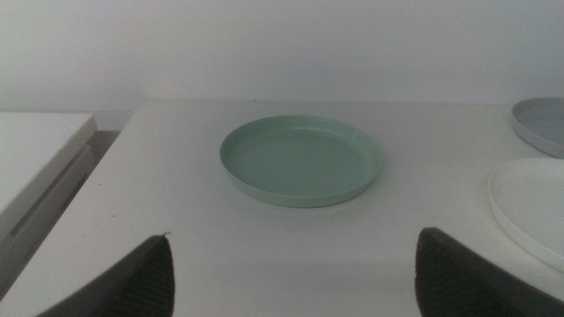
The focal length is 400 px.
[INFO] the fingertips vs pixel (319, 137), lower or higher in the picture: Lower.
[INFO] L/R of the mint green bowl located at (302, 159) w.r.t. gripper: Right.
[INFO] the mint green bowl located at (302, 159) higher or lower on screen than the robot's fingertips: Higher.
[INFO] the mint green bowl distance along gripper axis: 34.6 centimetres.
